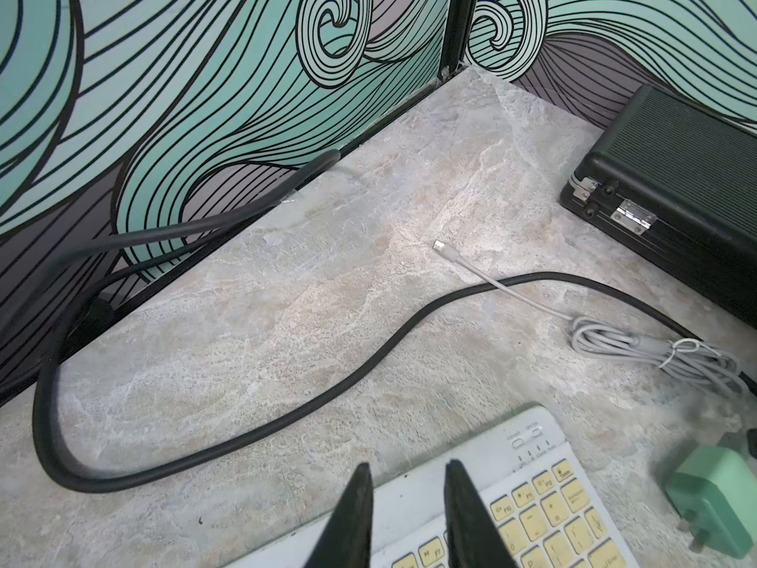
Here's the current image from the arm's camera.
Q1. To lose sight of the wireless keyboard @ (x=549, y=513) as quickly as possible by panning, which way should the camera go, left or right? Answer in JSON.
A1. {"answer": "left"}

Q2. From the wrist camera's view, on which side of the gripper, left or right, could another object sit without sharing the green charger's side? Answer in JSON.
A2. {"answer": "left"}

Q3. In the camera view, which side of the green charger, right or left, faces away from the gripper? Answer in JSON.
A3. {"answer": "right"}

